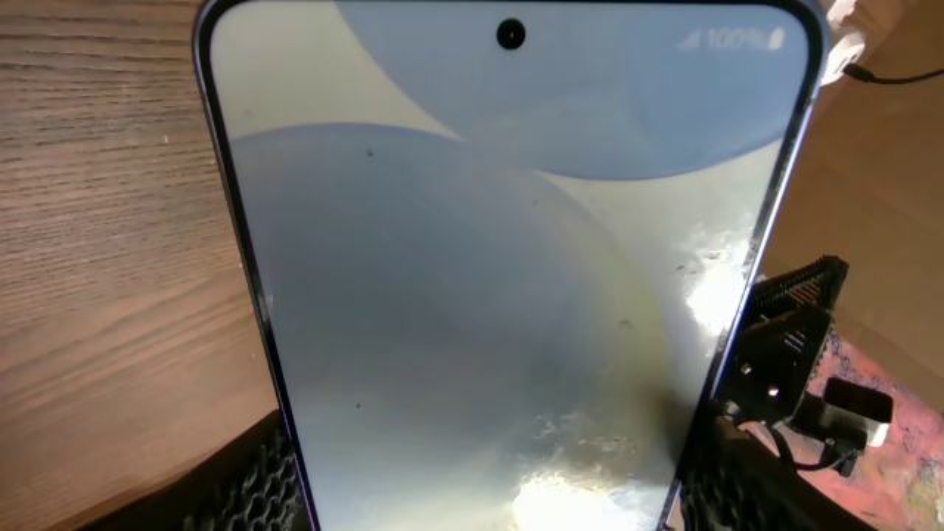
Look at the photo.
### Range to the phone at column 502, row 280? In cm, please. No need to be exact.
7 cm

### Could you tell me the side and height adjustment to line the gripper up with the phone at column 502, row 280? In cm, please. No need to be exact.
1 cm to the right, 4 cm up

